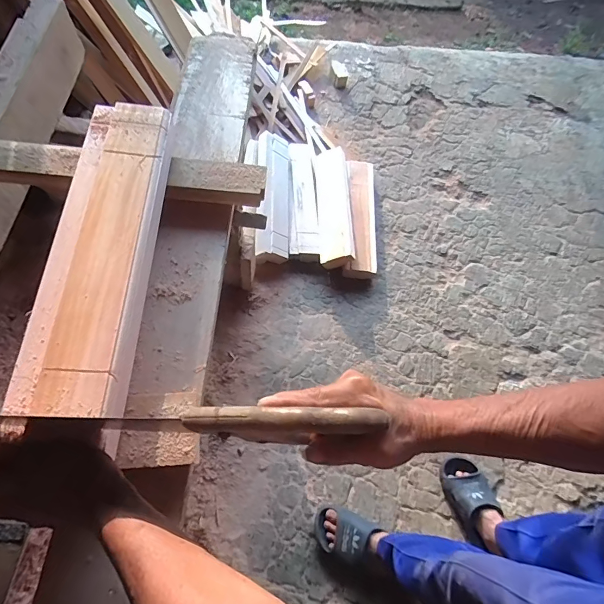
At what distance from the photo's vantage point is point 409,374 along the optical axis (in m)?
1.283

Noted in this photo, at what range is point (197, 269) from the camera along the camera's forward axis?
58.7cm

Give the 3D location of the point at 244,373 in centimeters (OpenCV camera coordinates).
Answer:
(-17.6, 21.3, 122.0)

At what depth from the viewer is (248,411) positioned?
333 mm

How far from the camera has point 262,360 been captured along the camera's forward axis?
1246mm

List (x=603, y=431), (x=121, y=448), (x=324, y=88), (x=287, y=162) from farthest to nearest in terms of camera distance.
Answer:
(x=324, y=88)
(x=287, y=162)
(x=121, y=448)
(x=603, y=431)

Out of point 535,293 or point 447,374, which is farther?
point 535,293

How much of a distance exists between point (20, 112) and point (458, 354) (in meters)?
1.292

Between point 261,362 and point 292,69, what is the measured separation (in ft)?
4.261

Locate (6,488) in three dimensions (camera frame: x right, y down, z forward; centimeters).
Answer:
(-27.1, 17.0, 36.8)

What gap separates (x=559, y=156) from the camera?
1.755m

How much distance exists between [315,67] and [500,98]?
0.884 m

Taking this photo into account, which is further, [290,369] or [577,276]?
[577,276]

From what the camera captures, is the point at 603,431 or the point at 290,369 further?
the point at 290,369

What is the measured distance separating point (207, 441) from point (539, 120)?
193.5 centimetres

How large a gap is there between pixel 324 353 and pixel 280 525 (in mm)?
487

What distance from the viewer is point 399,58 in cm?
193.0

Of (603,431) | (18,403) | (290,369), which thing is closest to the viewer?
(603,431)

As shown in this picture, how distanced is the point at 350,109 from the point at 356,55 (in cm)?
39.9

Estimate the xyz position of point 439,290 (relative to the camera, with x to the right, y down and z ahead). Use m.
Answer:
(0.474, -0.042, 1.416)

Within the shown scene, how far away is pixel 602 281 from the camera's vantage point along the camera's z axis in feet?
4.890

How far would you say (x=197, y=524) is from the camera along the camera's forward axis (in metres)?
1.027

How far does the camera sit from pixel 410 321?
4.462 ft
